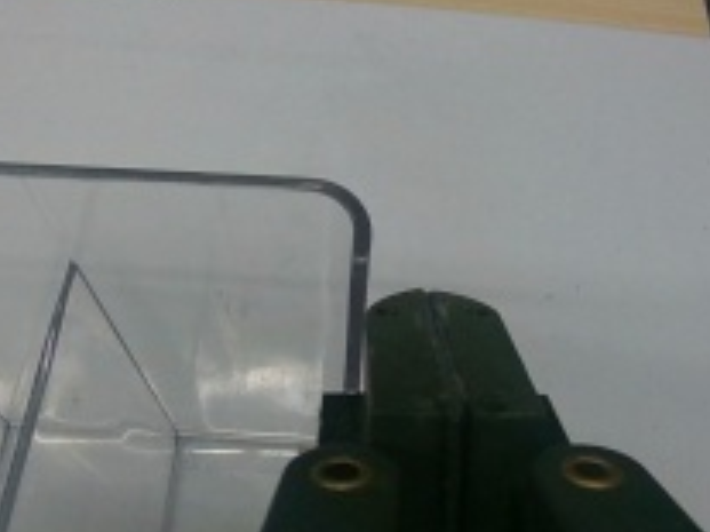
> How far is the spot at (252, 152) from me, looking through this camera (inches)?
~9.1 inches.
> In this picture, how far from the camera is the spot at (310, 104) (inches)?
~9.5 inches.
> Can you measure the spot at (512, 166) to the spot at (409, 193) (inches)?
~1.3 inches.
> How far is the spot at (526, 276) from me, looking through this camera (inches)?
~8.1 inches.
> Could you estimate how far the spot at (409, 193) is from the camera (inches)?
~8.8 inches.
